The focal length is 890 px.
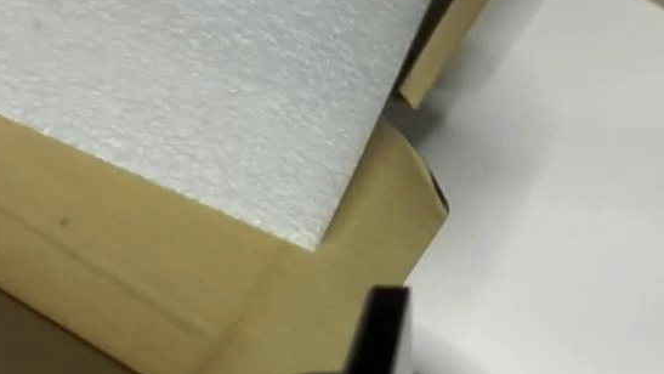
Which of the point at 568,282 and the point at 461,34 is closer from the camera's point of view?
the point at 461,34

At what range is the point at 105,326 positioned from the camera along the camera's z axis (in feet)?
0.98

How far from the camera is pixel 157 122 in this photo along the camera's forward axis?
286 millimetres

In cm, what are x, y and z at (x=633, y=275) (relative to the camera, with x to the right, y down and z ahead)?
(12.0, 3.5, 34.3)

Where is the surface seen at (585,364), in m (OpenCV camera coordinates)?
(0.106, 0.075, 0.360)

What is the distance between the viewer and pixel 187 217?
0.30 metres

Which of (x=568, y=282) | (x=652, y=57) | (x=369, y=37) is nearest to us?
(x=369, y=37)

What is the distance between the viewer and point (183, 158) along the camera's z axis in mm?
286

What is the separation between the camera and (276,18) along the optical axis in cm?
28.4

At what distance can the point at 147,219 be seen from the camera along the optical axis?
29.8cm

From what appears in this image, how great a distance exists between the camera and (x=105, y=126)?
287 mm

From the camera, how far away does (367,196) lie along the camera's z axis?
29.1 cm

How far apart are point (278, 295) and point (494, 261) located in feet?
0.34

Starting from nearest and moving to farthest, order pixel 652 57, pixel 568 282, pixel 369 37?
pixel 369 37 → pixel 652 57 → pixel 568 282

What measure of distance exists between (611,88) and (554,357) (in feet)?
0.38

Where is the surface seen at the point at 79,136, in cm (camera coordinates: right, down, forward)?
(-7.5, -1.5, 28.8)

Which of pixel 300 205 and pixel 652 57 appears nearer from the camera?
pixel 300 205

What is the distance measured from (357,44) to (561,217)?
0.379 ft

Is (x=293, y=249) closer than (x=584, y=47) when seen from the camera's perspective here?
Yes

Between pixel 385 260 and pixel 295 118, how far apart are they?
5.4 centimetres

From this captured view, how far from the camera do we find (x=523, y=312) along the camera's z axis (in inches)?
14.13

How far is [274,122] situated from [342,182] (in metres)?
0.03

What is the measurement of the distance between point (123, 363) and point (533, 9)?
0.19m
